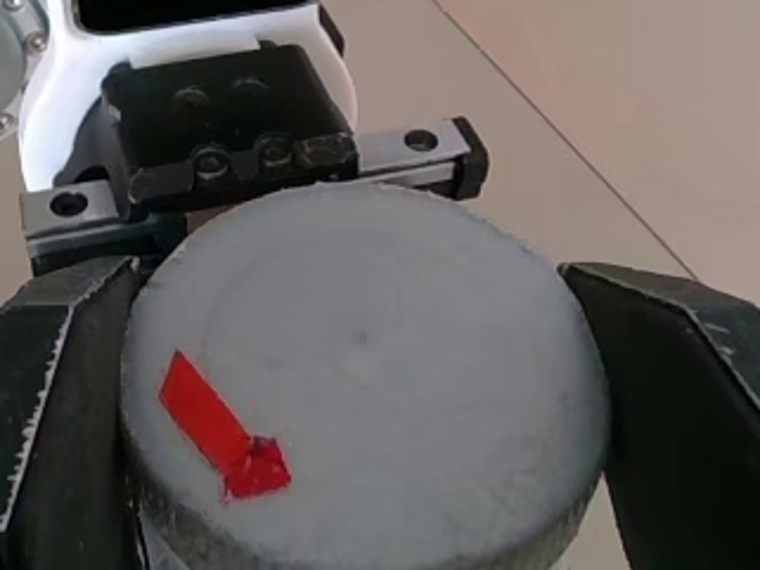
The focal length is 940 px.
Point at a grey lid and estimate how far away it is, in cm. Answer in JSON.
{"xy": [377, 332], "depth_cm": 9.4}
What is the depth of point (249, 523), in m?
0.079
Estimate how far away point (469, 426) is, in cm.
8.6
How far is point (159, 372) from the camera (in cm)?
9.1
